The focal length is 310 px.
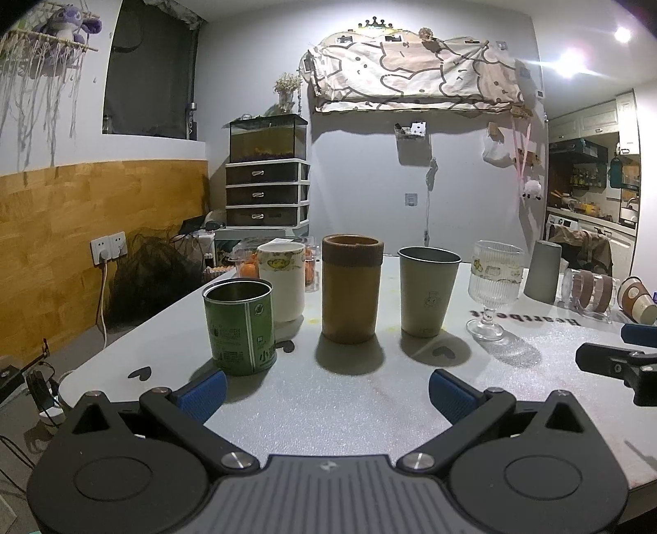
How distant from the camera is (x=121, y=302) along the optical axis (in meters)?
0.860

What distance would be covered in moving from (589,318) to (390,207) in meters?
1.020

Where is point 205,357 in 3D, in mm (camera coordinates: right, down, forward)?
(-141, 67, 332)

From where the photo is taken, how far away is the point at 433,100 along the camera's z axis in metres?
1.054

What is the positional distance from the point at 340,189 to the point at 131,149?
92.4 centimetres

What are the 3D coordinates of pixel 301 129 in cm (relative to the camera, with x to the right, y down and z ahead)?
(-11.6, -74.3, 118.6)

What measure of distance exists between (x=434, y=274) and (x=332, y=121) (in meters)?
1.177

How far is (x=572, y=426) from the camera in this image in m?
0.064

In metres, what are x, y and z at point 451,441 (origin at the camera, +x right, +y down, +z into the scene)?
(0.031, 0.035, 0.066)

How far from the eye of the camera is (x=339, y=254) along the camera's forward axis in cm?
33.3

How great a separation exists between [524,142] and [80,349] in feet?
6.119

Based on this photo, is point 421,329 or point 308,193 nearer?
point 421,329

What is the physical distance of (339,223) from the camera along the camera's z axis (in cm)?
138.2

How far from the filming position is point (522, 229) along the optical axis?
3.886 ft

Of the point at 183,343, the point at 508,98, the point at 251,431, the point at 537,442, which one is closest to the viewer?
the point at 537,442

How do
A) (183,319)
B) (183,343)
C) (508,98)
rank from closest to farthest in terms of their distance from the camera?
1. (183,343)
2. (183,319)
3. (508,98)

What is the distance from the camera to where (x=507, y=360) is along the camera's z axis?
0.321 meters

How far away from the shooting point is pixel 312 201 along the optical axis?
53.98 inches

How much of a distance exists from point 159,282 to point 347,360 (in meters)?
0.832

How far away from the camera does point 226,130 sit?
4.333 ft

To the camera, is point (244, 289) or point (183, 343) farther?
point (183, 343)

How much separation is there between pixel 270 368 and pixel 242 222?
3.454 ft

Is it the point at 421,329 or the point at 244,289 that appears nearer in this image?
the point at 244,289
